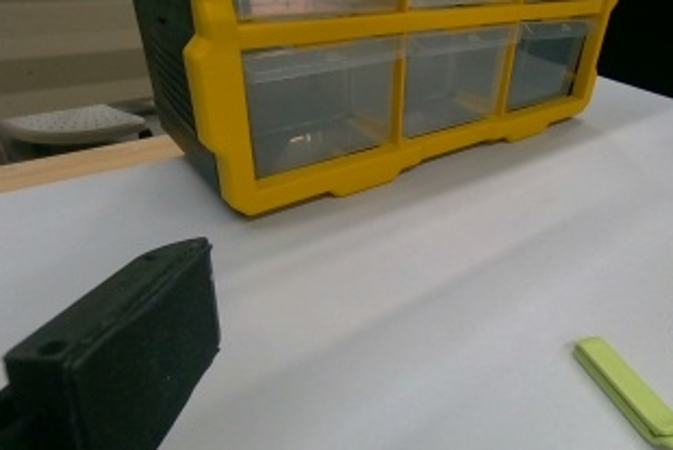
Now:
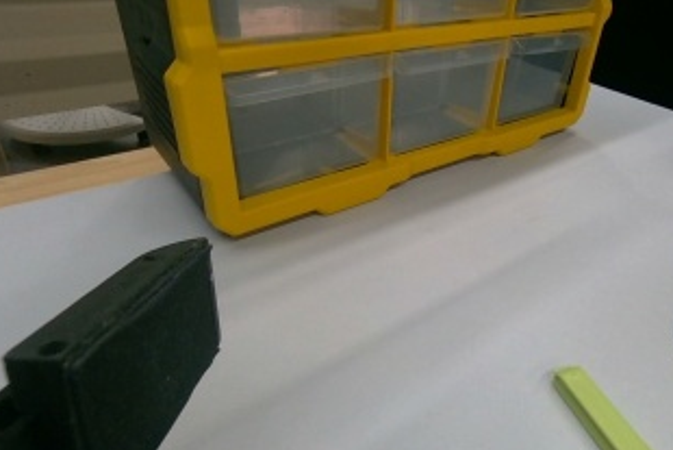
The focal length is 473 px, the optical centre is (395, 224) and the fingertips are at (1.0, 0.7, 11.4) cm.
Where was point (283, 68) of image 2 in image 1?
[299, 46]
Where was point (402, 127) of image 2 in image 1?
[412, 113]
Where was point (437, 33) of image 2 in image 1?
[449, 16]
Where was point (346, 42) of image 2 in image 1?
[361, 22]
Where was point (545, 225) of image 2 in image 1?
[557, 206]
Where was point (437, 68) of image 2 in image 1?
[449, 50]
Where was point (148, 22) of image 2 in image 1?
[165, 1]
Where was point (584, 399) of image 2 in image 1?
[606, 367]
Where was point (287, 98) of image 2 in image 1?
[303, 78]
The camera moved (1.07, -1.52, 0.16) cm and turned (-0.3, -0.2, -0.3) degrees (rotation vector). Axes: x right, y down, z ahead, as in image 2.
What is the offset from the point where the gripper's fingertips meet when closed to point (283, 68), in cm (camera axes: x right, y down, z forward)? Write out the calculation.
Same point in image 1: (299, 46)
Lens distortion: small
Without the rotation = (299, 46) rotated by (0.3, 0.2, 0.3) degrees = (301, 43)
Disparity in y = 43 - 68 = -25 px
Pixels from centre = 43 - 224 = -181 px
Depth = (focal length * move down - pixels from centre * move ahead) / disparity = (473 * (-1.52) - (-181) * 0.16) / (-25) = (-718.96 - (-28.96)) / (-25) = -690 / (-25) = 27.6 cm
Right of the camera = (x - centre x) * depth / focal length = (283 - 395) * 27.6 / 473 = -6.5 cm
Down from the camera = (y - centre y) * depth / focal length = (68 - 224) * 27.6 / 473 = -9.1 cm
Offset = (right, down, depth) - fingertips = (-6.5, -9.1, 27.6) - (1.0, 0.7, 11.4) = (-7.5, -9.8, 16.2) cm
Would the fingertips close on that exact spot? no
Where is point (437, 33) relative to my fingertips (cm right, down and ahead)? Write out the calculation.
Same point in image 1: (449, 16)
Lens distortion: small
Without the rotation = (449, 16) rotated by (0.3, 0.2, 0.3) degrees = (452, 13)
Disparity in y = 13 - 33 = -20 px
Pixels from centre = 13 - 224 = -211 px
Depth = (focal length * move down - pixels from centre * move ahead) / disparity = (473 * (-1.52) - (-211) * 0.16) / (-20) = (-718.96 - (-33.76)) / (-20) = -685.2 / (-20) = 34.3 cm
Right of the camera = (x - centre x) * depth / focal length = (437 - 395) * 34.3 / 473 = 3.0 cm
Down from the camera = (y - centre y) * depth / focal length = (33 - 224) * 34.3 / 473 = -13.9 cm
Offset = (right, down, depth) - fingertips = (3.0, -13.9, 34.3) - (1.0, 0.7, 11.4) = (2.0, -14.6, 22.9) cm
Would the fingertips close on that exact spot? no
